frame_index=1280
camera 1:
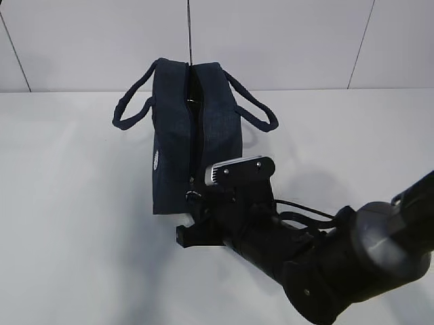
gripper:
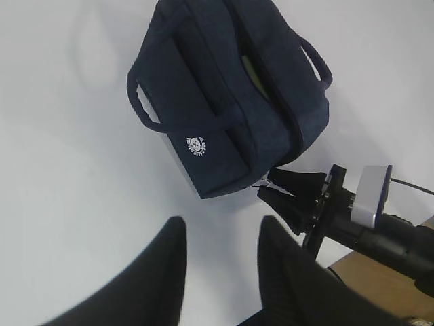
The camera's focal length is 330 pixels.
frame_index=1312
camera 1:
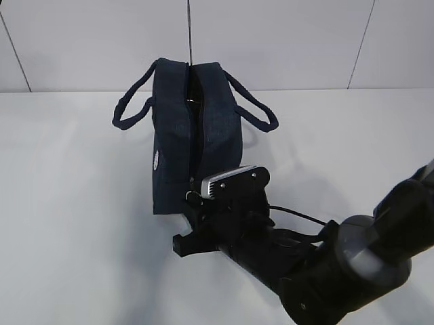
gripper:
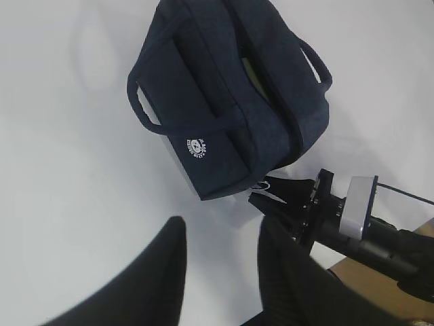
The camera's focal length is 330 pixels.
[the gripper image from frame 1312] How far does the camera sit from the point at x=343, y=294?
Looking through the camera, the point at x=343, y=294 is about 7.3 cm away.
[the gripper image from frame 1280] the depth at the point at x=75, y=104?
As far as I can tell, the point at x=75, y=104 is 48.2 cm from the camera.
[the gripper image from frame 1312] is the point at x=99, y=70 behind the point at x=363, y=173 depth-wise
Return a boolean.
false
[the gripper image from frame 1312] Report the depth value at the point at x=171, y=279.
The distance from the camera to the point at x=171, y=279 is 8.8 cm.
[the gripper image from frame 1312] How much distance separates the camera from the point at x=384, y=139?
The image puts the point at x=384, y=139 at a depth of 65.5 cm.
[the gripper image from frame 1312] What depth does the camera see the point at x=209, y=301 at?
The point at x=209, y=301 sits 47.6 cm from the camera.
